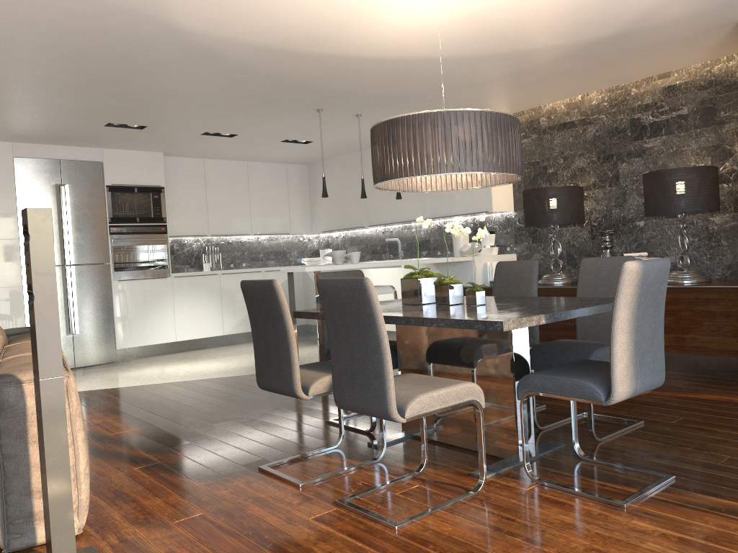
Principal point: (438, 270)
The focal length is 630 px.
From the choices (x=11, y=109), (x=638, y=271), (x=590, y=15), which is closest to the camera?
(x=638, y=271)

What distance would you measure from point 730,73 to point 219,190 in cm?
634

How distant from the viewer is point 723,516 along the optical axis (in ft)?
7.72

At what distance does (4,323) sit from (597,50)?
254 inches

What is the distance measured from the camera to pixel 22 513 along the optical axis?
2.40 meters

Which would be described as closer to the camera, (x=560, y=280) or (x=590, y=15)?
(x=590, y=15)

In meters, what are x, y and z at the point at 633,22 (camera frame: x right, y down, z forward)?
(1.30, -1.65, 4.21)

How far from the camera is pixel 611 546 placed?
217 cm

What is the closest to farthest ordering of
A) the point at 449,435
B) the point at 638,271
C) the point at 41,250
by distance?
the point at 41,250, the point at 638,271, the point at 449,435

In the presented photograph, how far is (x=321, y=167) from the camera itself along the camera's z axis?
9232 millimetres

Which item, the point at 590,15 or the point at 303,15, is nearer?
the point at 303,15

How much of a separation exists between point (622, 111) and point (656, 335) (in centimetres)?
388

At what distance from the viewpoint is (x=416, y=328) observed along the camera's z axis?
3547 millimetres

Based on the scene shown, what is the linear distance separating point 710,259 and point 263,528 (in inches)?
174

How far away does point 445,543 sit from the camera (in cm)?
226

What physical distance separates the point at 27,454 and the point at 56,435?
0.37 meters

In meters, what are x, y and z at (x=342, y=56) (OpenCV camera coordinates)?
(-0.69, -1.54, 4.56)

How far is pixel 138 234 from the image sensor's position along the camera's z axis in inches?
299

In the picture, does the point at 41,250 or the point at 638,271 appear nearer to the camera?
the point at 41,250

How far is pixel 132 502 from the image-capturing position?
2.84m

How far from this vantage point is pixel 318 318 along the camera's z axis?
343 cm

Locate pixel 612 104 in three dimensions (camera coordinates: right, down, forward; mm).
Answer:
(1674, -1597, 6087)

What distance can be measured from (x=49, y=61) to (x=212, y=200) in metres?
4.23
